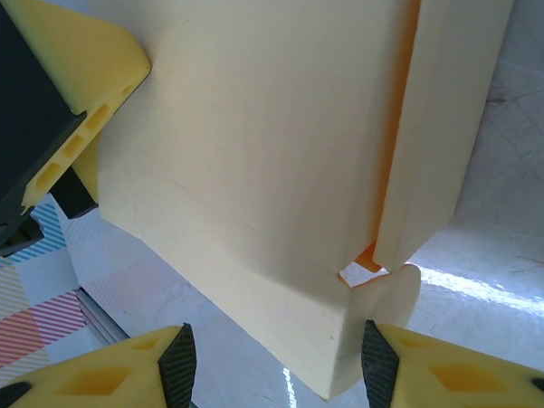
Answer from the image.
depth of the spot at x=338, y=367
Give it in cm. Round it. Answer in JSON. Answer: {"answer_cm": 9}
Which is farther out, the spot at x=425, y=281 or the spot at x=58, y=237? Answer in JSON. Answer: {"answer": "spot at x=58, y=237"}
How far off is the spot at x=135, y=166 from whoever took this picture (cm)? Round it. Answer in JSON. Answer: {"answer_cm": 15}
